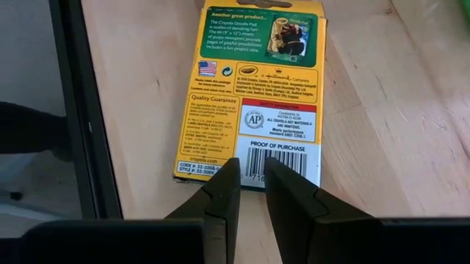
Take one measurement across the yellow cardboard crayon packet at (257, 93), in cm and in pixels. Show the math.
True size ≈ 7.2 cm
Edges: (188, 90), (322, 96)
Size in pixels = sqrt((322 - 188)^2 + (96 - 90)^2) = 134 px
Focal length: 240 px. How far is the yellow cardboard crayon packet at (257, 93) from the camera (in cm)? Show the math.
Depth = focal length * true size / size in pixels = 240 * 7.2 / 134 = 12.9 cm
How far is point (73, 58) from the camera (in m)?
0.145
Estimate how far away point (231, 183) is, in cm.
7.8
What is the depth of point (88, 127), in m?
0.136
